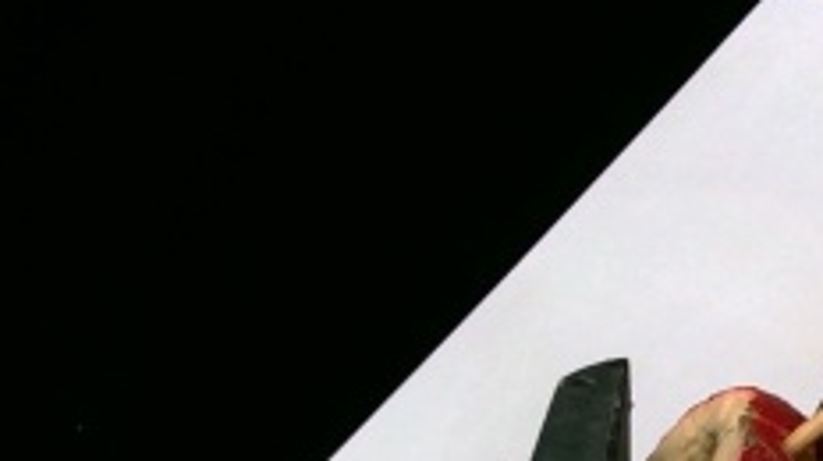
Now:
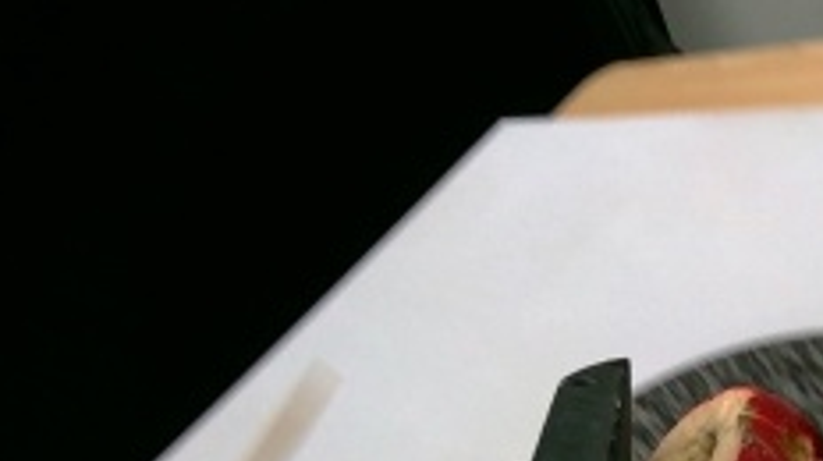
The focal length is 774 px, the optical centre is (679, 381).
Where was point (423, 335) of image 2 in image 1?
[706, 206]
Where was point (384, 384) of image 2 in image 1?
[670, 255]
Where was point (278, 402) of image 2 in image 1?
[554, 283]
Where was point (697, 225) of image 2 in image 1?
out of view
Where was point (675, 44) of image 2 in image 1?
out of view
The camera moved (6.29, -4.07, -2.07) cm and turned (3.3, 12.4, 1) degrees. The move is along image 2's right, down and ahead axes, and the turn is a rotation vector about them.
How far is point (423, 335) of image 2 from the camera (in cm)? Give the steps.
Match in image 1: (706, 206)
Lens distortion: small
With the camera's turn undone = (706, 206) rotated by (-3.3, -12.4, -1) degrees = (535, 251)
Shift in x = 535 − 423 = 112 px
Pixels from centre = 535 − 679 = -144 px
Depth = (focal length × move right − pixels from centre × move ahead) / shift = (774 × 6.29 − (-144) × (-2.07)) / 112 = (4868.46 − 298.08) / 112 = 4570.38 / 112 = 40.8 cm
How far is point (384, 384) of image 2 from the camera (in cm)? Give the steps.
Match in image 1: (670, 255)
Lens distortion: small
With the camera's turn undone = (670, 255) rotated by (-3.3, -12.4, -1) degrees = (498, 299)
Shift in x = 498 − 384 = 114 px
Pixels from centre = 498 − 679 = -181 px
Depth = (focal length × move right − pixels from centre × move ahead) / shift = (774 × 6.29 − (-181) × (-2.07)) / 114 = (4868.46 − 374.67) / 114 = 4493.79 / 114 = 39.4 cm
